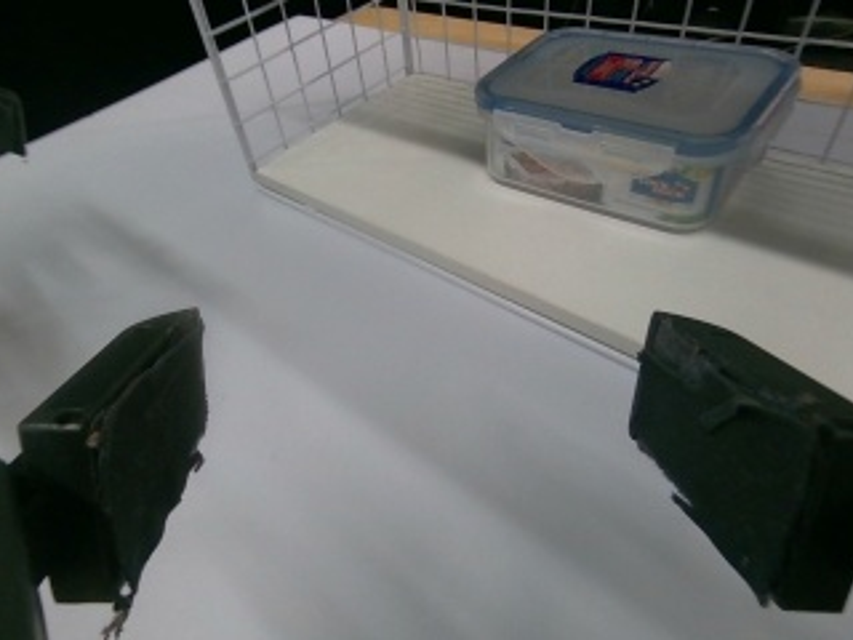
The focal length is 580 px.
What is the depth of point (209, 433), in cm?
24.2
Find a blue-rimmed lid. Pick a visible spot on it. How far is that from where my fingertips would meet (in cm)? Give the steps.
Where the fingertips would meet: at (407, 353), depth: about 11.2 cm
Blue-rimmed lid: at (675, 92), depth: about 24.7 cm
Forward = object depth - fingertip depth = 24.7 - 11.2 = 13.5 cm
Right of the fingertips: about 12.6 cm
Down from the fingertips: about -10.4 cm
Total distance = sqrt(forward^2 + right^2 + down^2) = sqrt(13.5^2 + 12.6^2 + (-10.4)^2) = 21.2 cm
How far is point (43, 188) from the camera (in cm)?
42.7
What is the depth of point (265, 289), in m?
0.30
